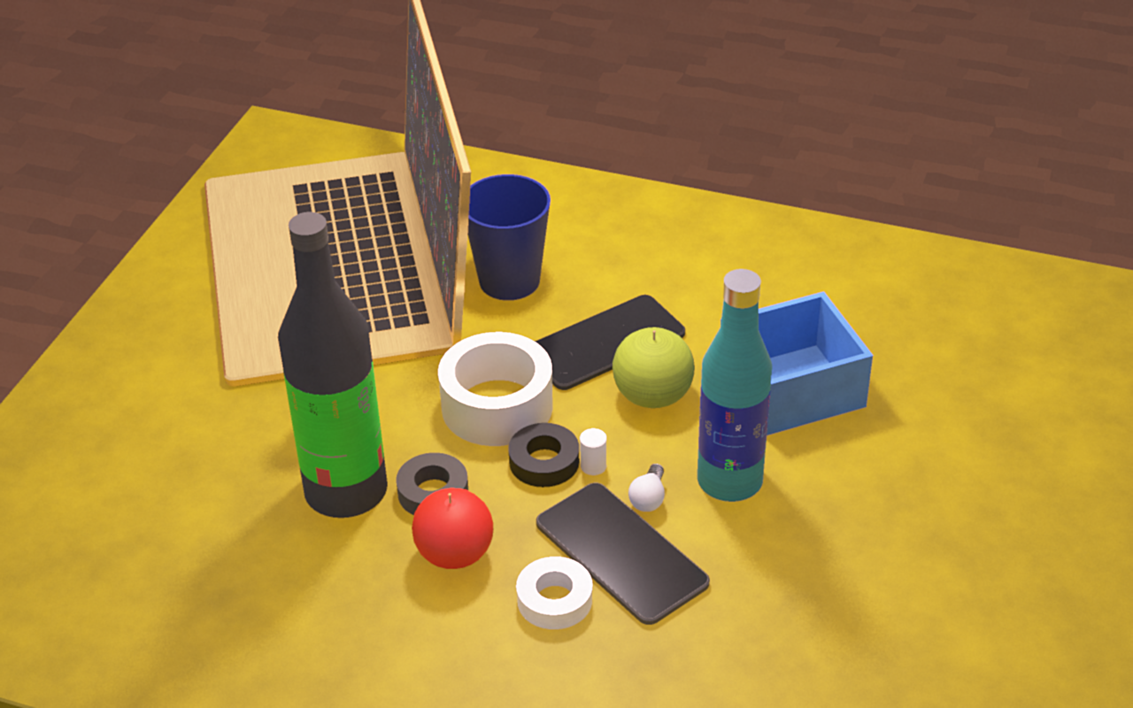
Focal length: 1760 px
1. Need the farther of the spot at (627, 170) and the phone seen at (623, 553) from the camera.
the spot at (627, 170)
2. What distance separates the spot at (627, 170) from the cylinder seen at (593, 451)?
1.76 m
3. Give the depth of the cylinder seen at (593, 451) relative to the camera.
1.58 m
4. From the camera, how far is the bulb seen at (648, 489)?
1.55 m
